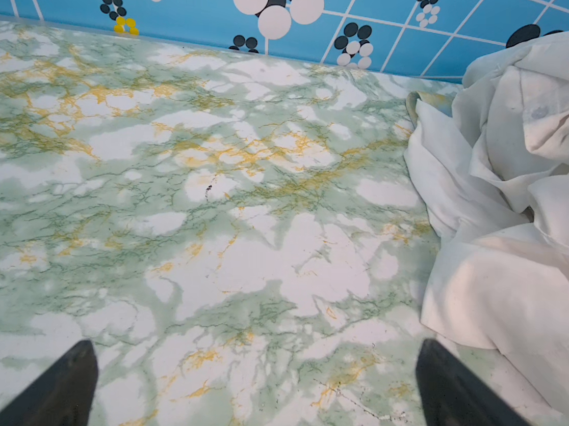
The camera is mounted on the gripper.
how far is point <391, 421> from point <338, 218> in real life ~7.3 in
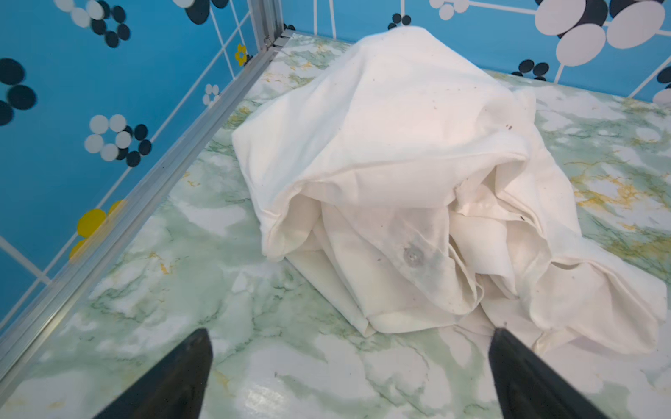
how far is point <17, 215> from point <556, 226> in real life ~16.0 in
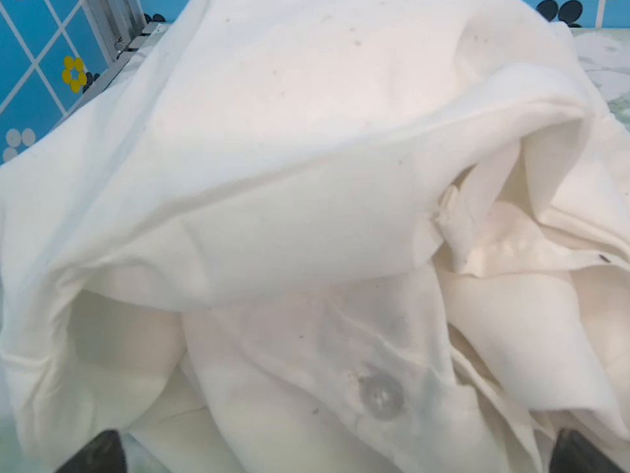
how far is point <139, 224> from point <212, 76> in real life ~1.5 in
